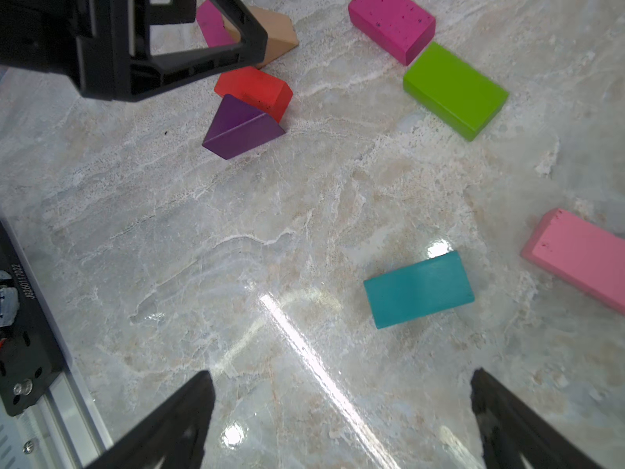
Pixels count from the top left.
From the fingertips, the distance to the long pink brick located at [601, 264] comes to 14.9 cm.
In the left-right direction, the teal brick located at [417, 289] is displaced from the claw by 4.3 cm right.
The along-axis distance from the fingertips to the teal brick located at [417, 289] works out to 6.8 cm.
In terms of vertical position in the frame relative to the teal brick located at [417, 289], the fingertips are further down.
